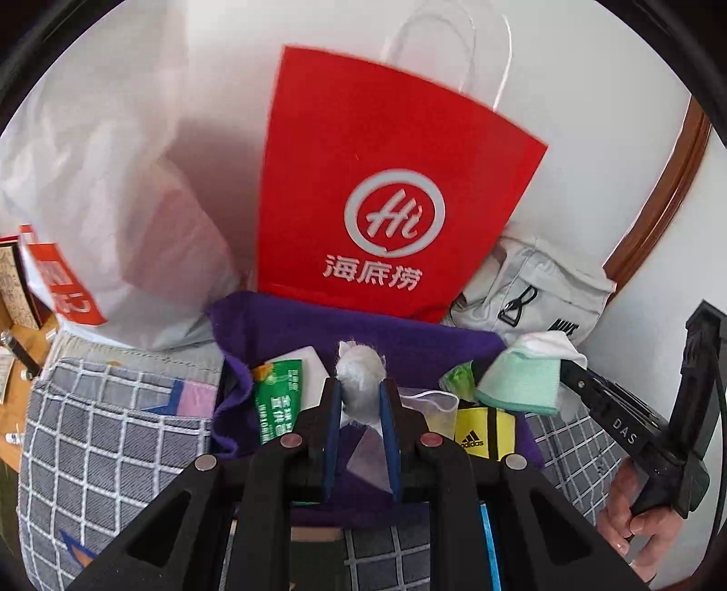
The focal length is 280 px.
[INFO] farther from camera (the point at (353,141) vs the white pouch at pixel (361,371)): the point at (353,141)
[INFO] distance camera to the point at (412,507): 18.9 cm
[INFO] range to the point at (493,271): 32.3 cm
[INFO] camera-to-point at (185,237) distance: 18.2 cm
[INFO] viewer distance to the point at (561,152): 27.8 cm
